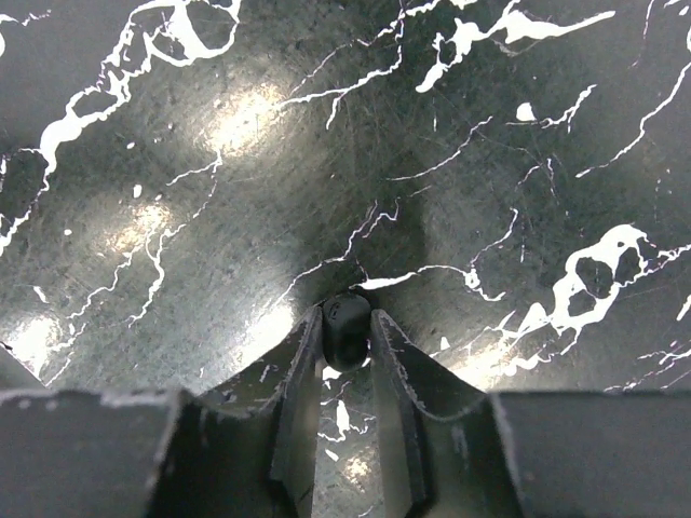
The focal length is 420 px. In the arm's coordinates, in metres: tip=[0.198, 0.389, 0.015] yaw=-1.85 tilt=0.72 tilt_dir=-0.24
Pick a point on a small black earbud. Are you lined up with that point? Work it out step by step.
Small black earbud: pixel (346, 327)
Going straight down, the gripper lands at: (344, 318)
Error right in the picture ~ 0.000 m
Error up in the picture ~ -0.001 m
Picture right, in the arm's axes = (cos(yaw), sin(yaw)) = (cos(-1.85), sin(-1.85)) = (-0.276, -0.961)
Picture up, in the arm's axes = (-sin(yaw), cos(yaw)) = (0.961, -0.276)
Move = error right * picture right + error up * picture up = 0.000 * (-0.276, -0.961) + (-0.001) * (0.961, -0.276) = (-0.001, 0.000) m
Goal = tip + move = (0.198, 0.389) + (-0.001, 0.000) = (0.197, 0.389) m
Length of the move = sqrt((-0.001)**2 + 0.000**2) = 0.001 m
Lined up (within 0.02 m)? 0.001 < 0.02, so yes
